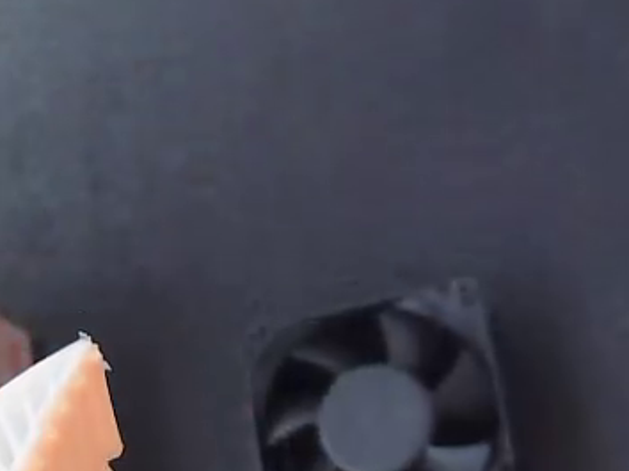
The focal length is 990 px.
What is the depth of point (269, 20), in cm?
45.9
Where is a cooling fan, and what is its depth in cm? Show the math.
Pixel: (379, 399)
Edges: (260, 442), (501, 397)
Span in pixels = sqrt((501 - 260)**2 + (442 - 397)**2) = 245 px
True span ~ 9.0 cm
Distance from the camera = focal length * true span / span in pixels = 990 * 9.0 / 245 = 36.4 cm
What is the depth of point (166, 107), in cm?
45.0
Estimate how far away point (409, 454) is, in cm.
33.3
